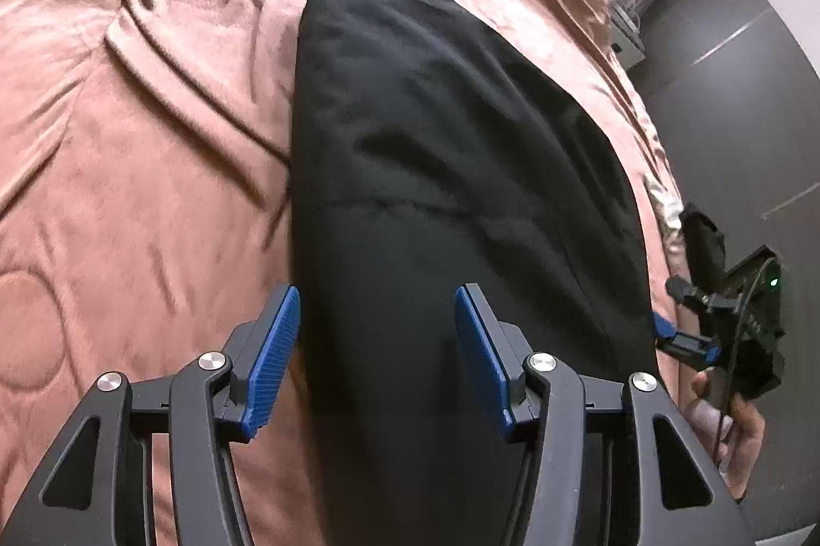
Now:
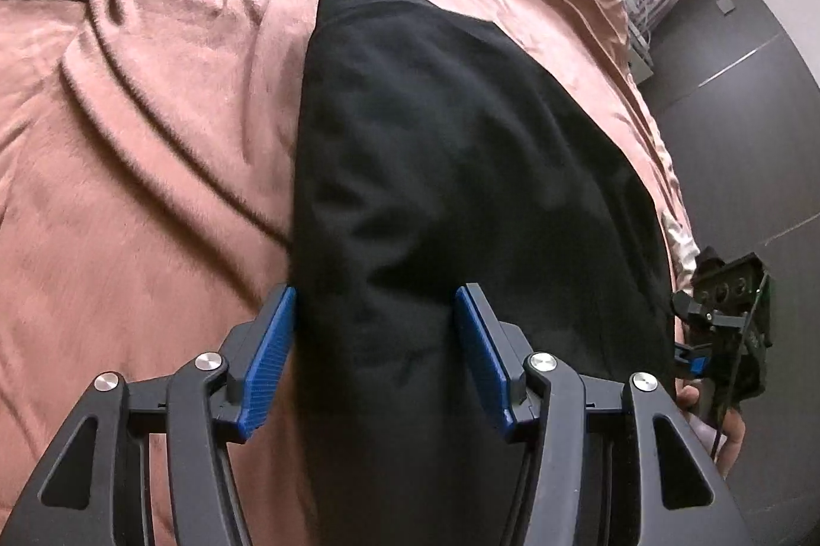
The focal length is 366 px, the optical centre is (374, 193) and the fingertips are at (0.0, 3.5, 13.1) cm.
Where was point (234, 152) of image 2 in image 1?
[244, 96]
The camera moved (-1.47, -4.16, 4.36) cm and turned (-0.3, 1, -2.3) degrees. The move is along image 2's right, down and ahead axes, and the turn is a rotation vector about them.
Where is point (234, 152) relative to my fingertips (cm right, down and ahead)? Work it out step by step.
Match in image 1: (244, 96)
Lens distortion: too large to triangulate
Estimated depth ≈ 14.8 cm
Right of the camera ≈ -6.0 cm
Down from the camera ≈ -1.8 cm
From the fingertips = (right, down, depth) - fingertips = (-6.0, -1.8, 14.8) - (0.0, 3.5, 13.1) = (-6.0, -5.3, 1.7) cm
If I closed now, would that point be between the fingertips? no
